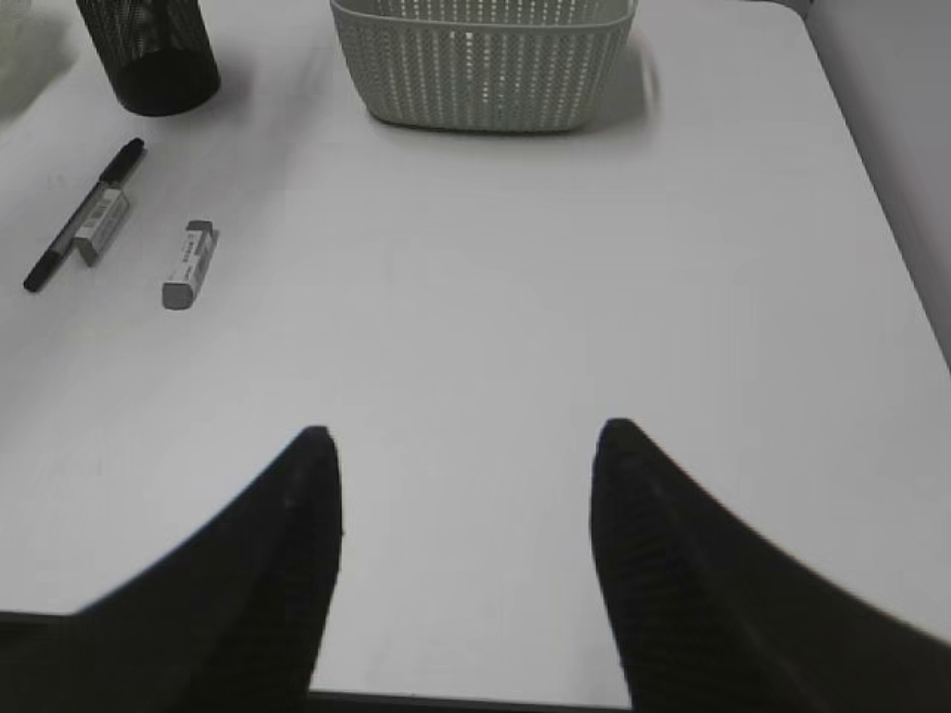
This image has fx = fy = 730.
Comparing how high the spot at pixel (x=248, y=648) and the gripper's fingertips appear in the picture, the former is lower.
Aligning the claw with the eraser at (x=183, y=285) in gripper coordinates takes 15 cm to the left and 7 cm down.
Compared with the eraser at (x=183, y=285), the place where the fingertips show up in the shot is lower.
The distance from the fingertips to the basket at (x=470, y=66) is 39 cm.
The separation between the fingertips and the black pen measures 44 cm.
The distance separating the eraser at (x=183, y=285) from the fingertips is 33 cm.
